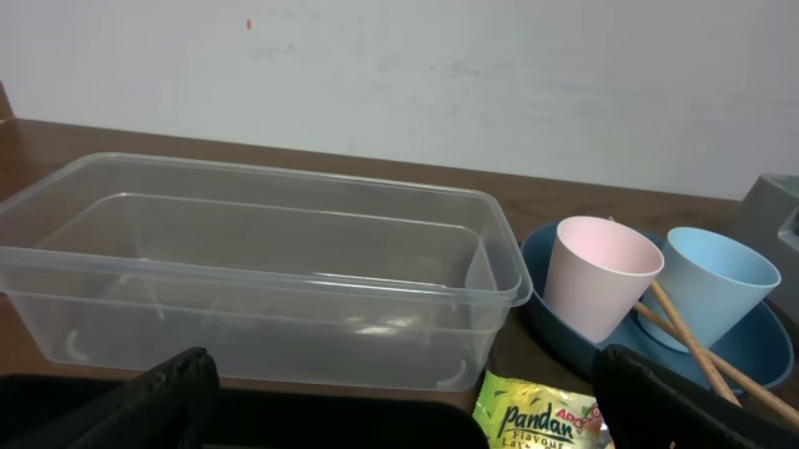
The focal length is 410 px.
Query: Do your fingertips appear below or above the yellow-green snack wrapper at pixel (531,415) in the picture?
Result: above
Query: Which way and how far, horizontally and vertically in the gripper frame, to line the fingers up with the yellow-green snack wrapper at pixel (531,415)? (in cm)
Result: right by 7.7 cm / down by 13.5 cm
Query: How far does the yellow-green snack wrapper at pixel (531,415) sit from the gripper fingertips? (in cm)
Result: ~18.1 cm
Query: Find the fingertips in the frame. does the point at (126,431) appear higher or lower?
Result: lower
